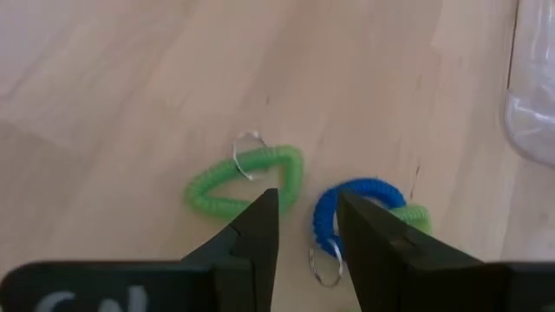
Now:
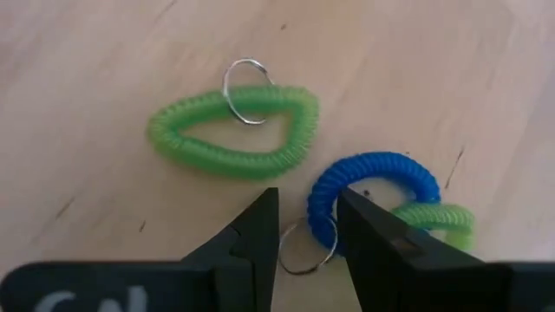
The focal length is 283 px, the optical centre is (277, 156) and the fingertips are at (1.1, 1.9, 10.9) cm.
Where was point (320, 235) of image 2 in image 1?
[327, 248]
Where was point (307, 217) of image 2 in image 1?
[314, 238]
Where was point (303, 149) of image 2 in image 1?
[298, 189]
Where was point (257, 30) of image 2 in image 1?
[249, 108]
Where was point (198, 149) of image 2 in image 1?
[222, 205]
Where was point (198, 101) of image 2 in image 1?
[216, 170]
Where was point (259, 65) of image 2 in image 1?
[256, 135]
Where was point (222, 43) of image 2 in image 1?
[225, 121]
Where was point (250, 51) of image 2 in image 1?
[247, 125]
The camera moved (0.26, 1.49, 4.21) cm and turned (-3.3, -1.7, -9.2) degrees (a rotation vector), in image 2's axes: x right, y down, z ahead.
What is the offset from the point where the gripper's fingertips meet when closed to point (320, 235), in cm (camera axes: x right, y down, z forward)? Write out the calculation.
Match in image 1: (327, 248)
Lens distortion: small
Corrected for the turn = (327, 248) rotated by (3.3, 1.7, 9.2) degrees = (321, 238)
Parallax in y = 238 − 235 = 3 px, too small to triangulate
Estimated depth ≈ 10.8 cm
Right of the camera = (x − centre x) × depth ÷ focal length = (320 − 277) × 10.8 ÷ 283 = 1.6 cm
Down from the camera = (y − centre y) × depth ÷ focal length = (235 − 156) × 10.8 ÷ 283 = 3.0 cm
From the fingertips = (right, down, depth) − fingertips = (1.6, 3.0, 10.8) − (1.1, 1.9, 10.9) = (0.5, 1.1, -0.1) cm
Is that point where the fingertips would close? maybe
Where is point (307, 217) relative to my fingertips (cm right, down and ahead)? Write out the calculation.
Match in image 1: (314, 238)
Lens distortion: small
Corrected for the turn = (314, 238) rotated by (3.3, 1.7, 9.2) degrees = (310, 226)
Parallax in y = 226 − 217 = 9 px, too small to triangulate
Estimated depth ≈ 11.8 cm
Right of the camera = (x − centre x) × depth ÷ focal length = (307 − 277) × 11.8 ÷ 283 = 1.3 cm
Down from the camera = (y − centre y) × depth ÷ focal length = (217 − 156) × 11.8 ÷ 283 = 2.5 cm
From the fingertips = (right, down, depth) − fingertips = (1.3, 2.5, 11.8) − (1.1, 1.9, 10.9) = (0.2, 0.6, 0.9) cm
Is that point where the fingertips would close? maybe
